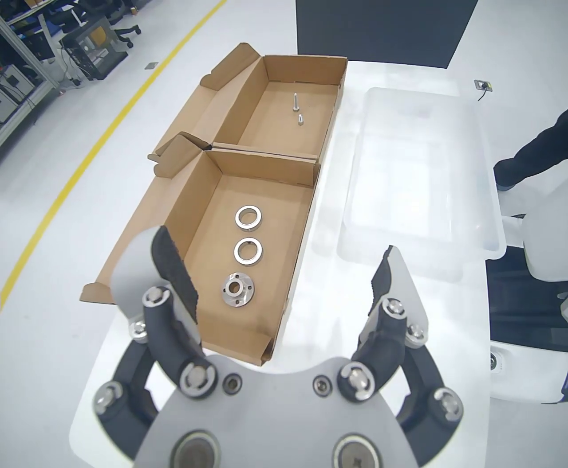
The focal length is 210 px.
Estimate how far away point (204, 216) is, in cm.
42.6
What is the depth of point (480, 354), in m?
0.27
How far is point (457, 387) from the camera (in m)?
0.26
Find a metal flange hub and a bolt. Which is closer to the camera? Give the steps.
Metal flange hub: pixel (237, 290), depth ≈ 35.9 cm
Bolt: pixel (296, 104), depth ≈ 50.3 cm
Compare the depths: 35.9 < 50.3
Answer: metal flange hub
